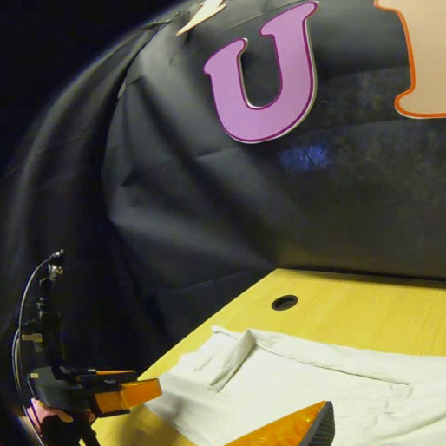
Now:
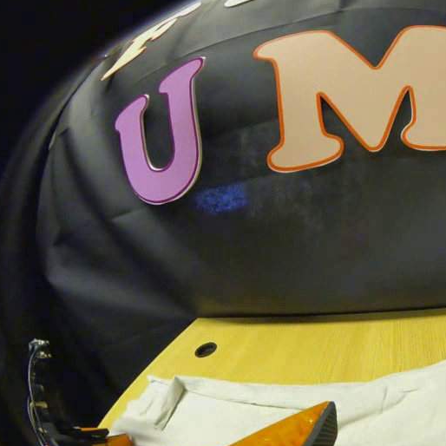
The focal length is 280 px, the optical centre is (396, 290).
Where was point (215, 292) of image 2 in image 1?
[304, 242]
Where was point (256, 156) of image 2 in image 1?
[379, 99]
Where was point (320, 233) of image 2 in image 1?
[444, 190]
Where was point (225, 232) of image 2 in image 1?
[331, 177]
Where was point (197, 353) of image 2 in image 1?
[274, 305]
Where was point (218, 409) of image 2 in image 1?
[293, 374]
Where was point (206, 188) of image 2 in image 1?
[315, 129]
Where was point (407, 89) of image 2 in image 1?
out of view
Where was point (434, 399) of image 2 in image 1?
out of view
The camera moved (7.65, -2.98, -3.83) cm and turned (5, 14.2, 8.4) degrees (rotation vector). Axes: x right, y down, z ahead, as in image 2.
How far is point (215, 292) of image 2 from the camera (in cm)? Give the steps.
Same point in image 1: (304, 242)
Lens distortion: too large to triangulate
Depth ≈ 51.0 cm
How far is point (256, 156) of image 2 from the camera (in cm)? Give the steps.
Same point in image 1: (379, 99)
Lens distortion: too large to triangulate
Depth ≈ 35.8 cm
